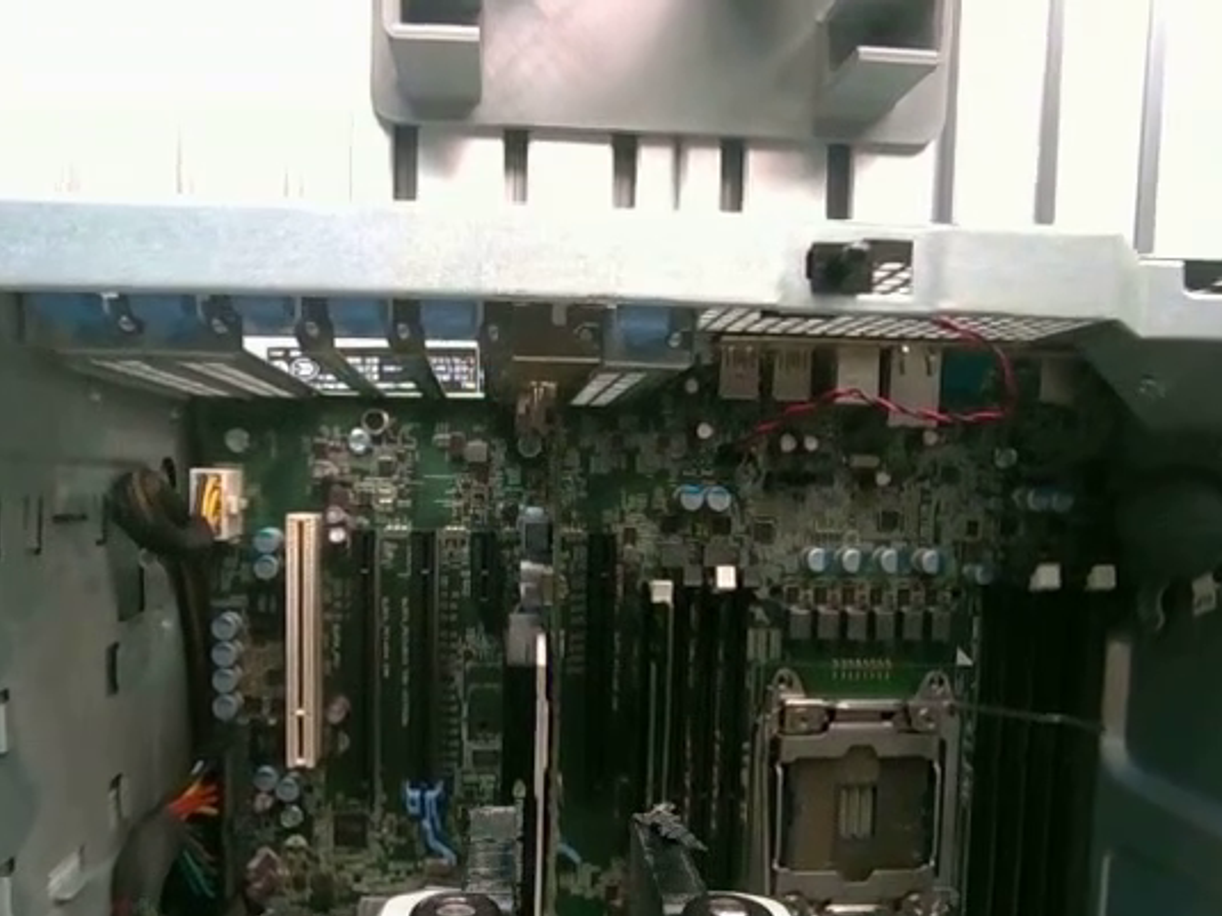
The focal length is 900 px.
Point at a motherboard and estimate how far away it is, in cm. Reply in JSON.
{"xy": [531, 617], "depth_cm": 25.6}
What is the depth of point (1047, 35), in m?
0.333
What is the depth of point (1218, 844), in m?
0.278
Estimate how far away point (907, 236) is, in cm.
16.5
